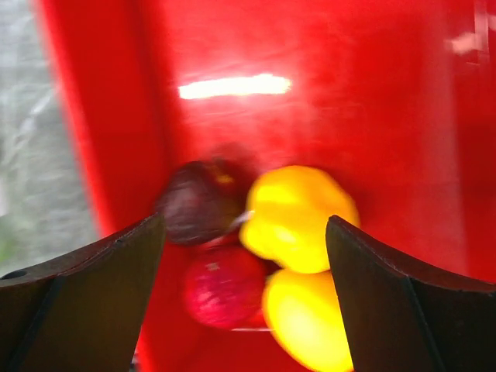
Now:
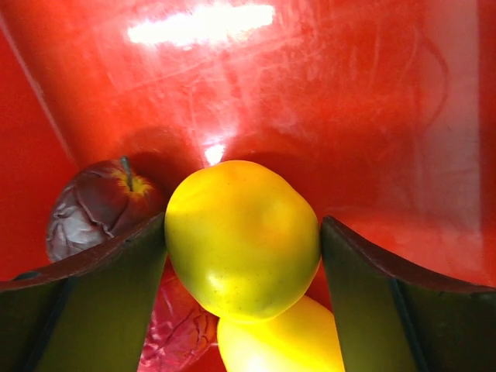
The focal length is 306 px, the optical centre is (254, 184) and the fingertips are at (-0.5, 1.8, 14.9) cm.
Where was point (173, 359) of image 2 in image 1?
[237, 308]
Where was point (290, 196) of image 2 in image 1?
[338, 189]
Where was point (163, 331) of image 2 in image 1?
[232, 285]
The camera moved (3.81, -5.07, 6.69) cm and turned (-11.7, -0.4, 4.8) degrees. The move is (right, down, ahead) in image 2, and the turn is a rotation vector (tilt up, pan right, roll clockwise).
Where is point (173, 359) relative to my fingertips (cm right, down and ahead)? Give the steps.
Same point in image 1: (237, 308)
Lens distortion: small
Without the rotation = (237, 308) rotated by (11.7, 0.4, -4.8) degrees = (247, 241)
Disparity in y = 241 - 359 = -118 px
Pixels from centre = 241 - 184 = 57 px
Depth = (focal length × move down - pixels from centre × move ahead) / disparity = (306 × (-5.07) - 57 × 6.69) / (-118) = (-1551.42 - 381.33) / (-118) = -1932.75 / (-118) = 16.4 cm
Right of the camera = (x - centre x) × depth / focal length = (173 - 254) × 16.4 / 306 = -4.3 cm
Down from the camera = (y - centre y) × depth / focal length = (359 - 184) × 16.4 / 306 = 9.4 cm
Offset = (right, down, depth) - fingertips = (-4.3, 9.4, 16.4) - (-0.5, 1.8, 14.9) = (-3.8, 7.6, 1.5) cm
Between the fingers? no
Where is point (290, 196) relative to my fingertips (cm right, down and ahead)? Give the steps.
Same point in image 1: (338, 189)
Lens distortion: small
Without the rotation = (338, 189) rotated by (11.7, 0.4, -4.8) degrees = (339, 118)
Disparity in y = 118 - 196 = -78 px
Pixels from centre = 118 - 184 = -66 px
Depth = (focal length × move down - pixels from centre × move ahead) / disparity = (306 × (-5.07) - (-66) × 6.69) / (-78) = (-1551.42 - (-441.54)) / (-78) = -1109.88 / (-78) = 14.2 cm
Right of the camera = (x - centre x) × depth / focal length = (290 - 254) × 14.2 / 306 = 1.7 cm
Down from the camera = (y - centre y) × depth / focal length = (196 - 184) × 14.2 / 306 = 0.6 cm
Offset = (right, down, depth) - fingertips = (1.7, 0.6, 14.2) - (-0.5, 1.8, 14.9) = (2.2, -1.2, -0.7) cm
Between the fingers? maybe
